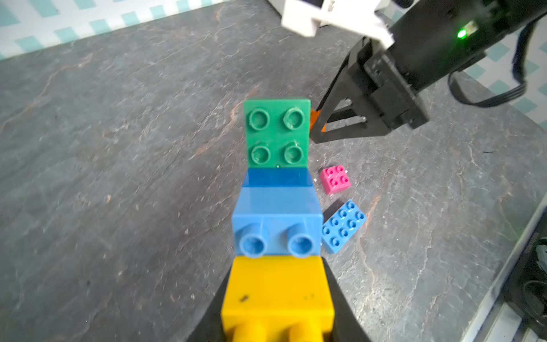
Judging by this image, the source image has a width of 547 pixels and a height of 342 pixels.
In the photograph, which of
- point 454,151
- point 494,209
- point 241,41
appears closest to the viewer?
point 494,209

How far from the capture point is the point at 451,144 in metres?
0.34

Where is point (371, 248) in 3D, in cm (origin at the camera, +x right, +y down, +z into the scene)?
(12.7, 10.1, 25.2)

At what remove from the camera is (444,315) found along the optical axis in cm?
22.6

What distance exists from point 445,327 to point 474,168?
24.7cm

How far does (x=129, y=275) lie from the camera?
21.4cm

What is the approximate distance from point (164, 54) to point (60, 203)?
28.8 centimetres

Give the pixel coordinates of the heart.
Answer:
(276, 207)

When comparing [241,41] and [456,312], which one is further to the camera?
[241,41]

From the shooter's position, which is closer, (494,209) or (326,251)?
(326,251)

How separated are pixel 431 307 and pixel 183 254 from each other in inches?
11.87

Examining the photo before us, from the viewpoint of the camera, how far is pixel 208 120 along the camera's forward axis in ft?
1.03

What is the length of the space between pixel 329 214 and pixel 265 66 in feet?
0.97

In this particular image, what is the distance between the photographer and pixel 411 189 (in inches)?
11.64

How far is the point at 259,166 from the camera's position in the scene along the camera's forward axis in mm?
90

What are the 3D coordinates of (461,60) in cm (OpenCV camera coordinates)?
(13.1, -7.0, 13.5)

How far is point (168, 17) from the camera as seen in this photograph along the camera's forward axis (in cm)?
42.8

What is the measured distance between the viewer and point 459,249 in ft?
0.86
